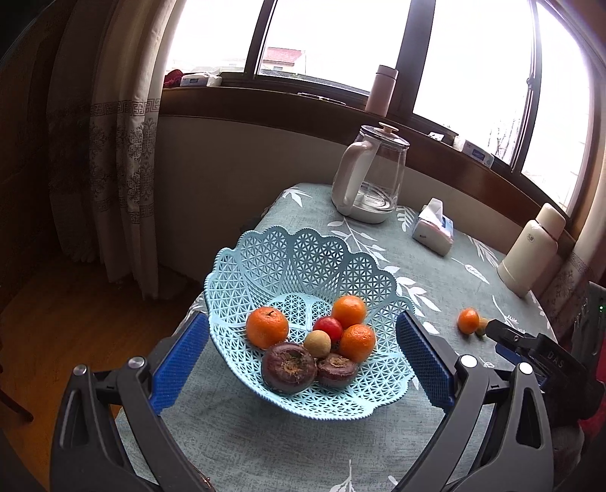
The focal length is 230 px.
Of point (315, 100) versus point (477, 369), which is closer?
point (477, 369)

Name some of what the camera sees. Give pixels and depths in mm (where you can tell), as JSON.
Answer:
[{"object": "tan longan", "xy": [317, 343], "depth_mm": 191}, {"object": "light blue lattice basket", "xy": [273, 257], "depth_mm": 270}, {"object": "red fruit", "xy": [328, 328], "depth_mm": 217}, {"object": "tissue pack", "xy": [434, 227], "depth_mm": 441}, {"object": "glass kettle", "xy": [369, 176]}, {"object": "cream thermos", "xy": [530, 252]}]

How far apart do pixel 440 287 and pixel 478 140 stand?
0.696 m

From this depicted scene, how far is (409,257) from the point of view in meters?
0.401

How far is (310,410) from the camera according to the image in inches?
5.48

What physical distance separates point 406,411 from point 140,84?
3.192ft

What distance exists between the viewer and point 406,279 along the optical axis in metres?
0.350

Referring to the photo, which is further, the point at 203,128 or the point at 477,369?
the point at 203,128

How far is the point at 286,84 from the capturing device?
0.654 meters

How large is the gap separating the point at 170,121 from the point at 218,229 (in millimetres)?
468

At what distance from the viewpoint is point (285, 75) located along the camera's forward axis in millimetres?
671

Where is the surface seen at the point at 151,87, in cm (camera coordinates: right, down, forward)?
(-49.3, -53.3, 51.3)

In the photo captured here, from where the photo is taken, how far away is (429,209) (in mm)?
507

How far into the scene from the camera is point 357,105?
0.644m

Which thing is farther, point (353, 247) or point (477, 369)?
point (353, 247)

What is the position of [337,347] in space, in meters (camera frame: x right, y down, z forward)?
(0.036, 0.098, 0.213)

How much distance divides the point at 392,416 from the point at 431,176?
0.651 meters

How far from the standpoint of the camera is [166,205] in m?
0.852
